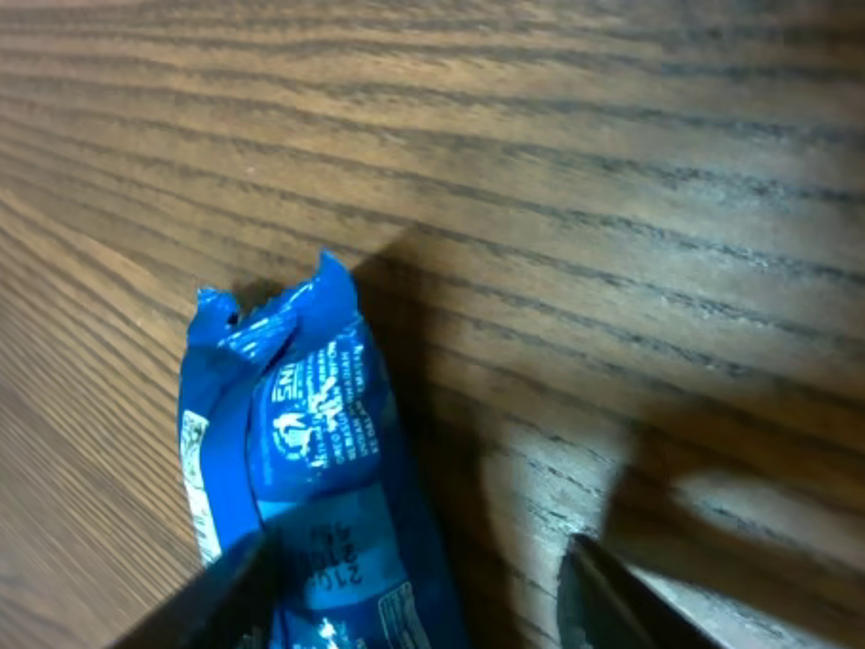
- What's the distance between the gripper's fingertips and the white printed label at pixel (192, 421) (centimeters)? Leave out the unit.
= 4.4
